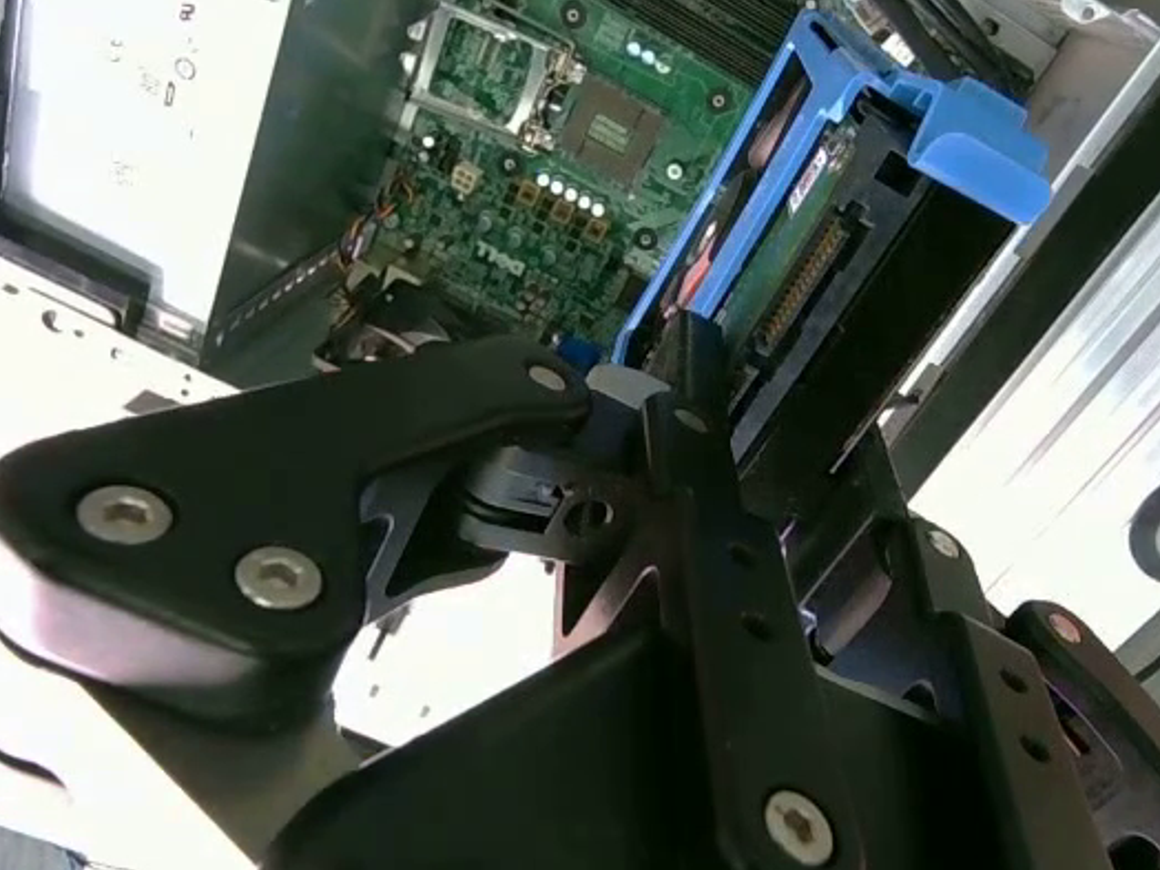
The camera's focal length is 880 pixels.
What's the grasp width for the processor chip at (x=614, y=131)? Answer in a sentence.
Width-wise, the processor chip at (x=614, y=131) comes in at 41 mm.
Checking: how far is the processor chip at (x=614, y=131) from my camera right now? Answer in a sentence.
Along the camera's viewing axis, the processor chip at (x=614, y=131) is 413 mm out.
